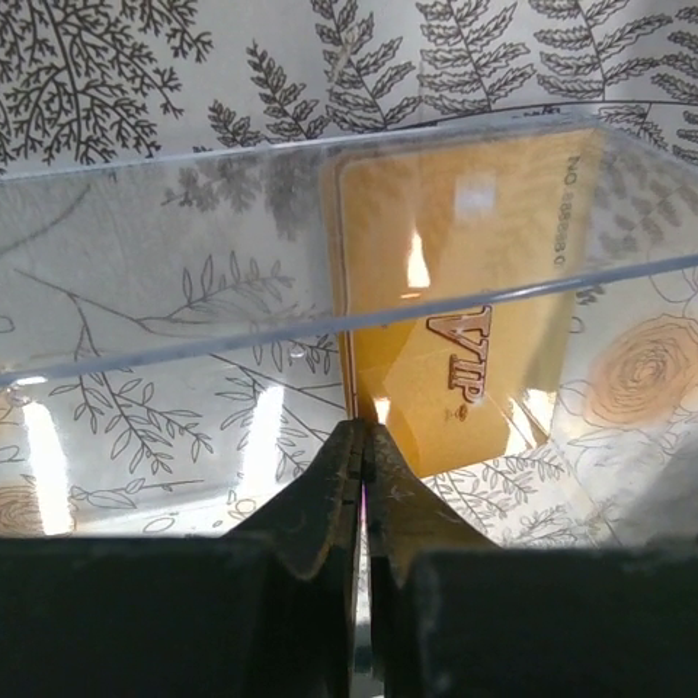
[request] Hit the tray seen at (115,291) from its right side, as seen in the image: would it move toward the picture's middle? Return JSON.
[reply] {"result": "no"}
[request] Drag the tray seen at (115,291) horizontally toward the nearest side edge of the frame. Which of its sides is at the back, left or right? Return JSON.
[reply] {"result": "right"}
